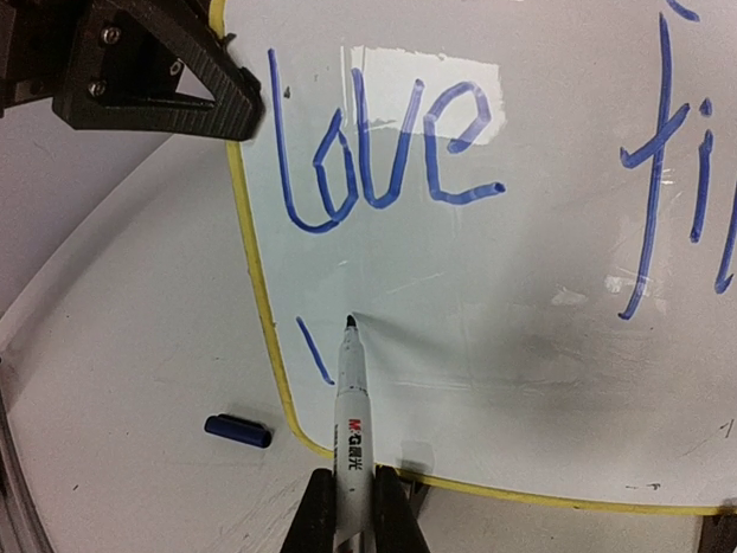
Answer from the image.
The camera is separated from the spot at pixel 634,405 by 11.6 cm.
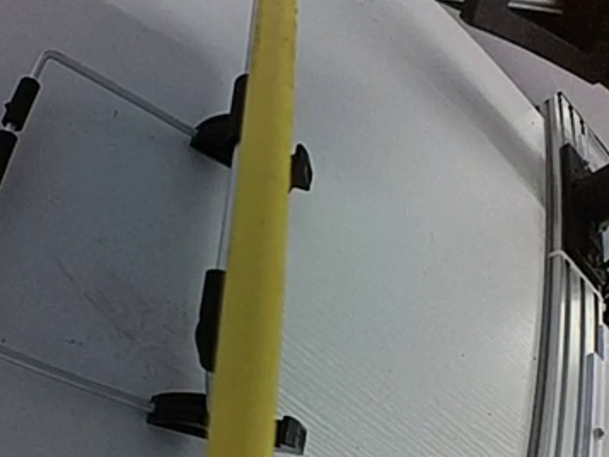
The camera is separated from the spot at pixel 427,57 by 57.6 cm.
